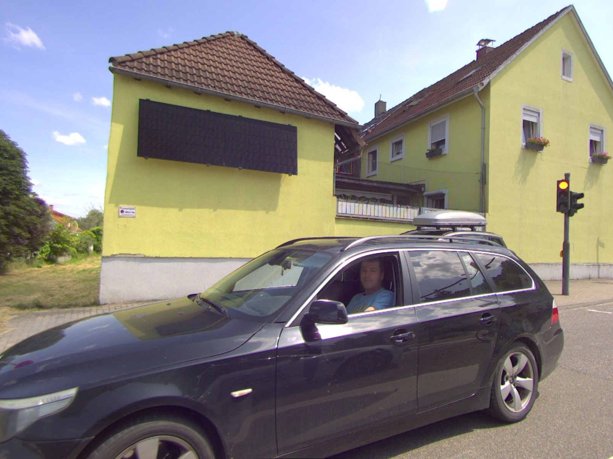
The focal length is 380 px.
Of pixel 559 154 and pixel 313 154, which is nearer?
pixel 313 154

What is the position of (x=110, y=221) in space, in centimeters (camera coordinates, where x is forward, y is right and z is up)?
(729, -381, 14)

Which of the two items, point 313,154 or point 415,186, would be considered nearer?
point 313,154

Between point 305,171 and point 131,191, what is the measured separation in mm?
3920

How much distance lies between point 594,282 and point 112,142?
578 inches

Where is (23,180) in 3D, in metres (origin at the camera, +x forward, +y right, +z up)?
(32.00, -24.22, 4.01)

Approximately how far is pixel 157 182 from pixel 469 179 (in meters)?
10.0

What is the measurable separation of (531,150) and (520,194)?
1661mm

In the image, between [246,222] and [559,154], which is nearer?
[246,222]

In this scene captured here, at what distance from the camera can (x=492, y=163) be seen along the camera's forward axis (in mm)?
12389

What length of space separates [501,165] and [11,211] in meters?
36.4

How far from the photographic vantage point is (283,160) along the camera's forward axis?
347 inches

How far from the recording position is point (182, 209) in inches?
310

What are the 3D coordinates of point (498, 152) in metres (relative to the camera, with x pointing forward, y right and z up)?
(12.51, 6.31, 2.44)

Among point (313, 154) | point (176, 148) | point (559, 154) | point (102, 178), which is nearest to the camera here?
point (102, 178)

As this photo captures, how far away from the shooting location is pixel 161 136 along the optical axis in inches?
295

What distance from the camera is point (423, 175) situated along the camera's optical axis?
15.2 meters

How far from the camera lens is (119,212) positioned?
24.2ft

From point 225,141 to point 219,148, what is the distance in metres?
0.19

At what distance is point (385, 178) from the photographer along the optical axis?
58.2 feet

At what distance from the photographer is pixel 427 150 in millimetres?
14550

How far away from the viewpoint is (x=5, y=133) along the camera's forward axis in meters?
32.4

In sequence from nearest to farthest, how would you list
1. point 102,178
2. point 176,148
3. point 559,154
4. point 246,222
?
point 102,178 → point 176,148 → point 246,222 → point 559,154
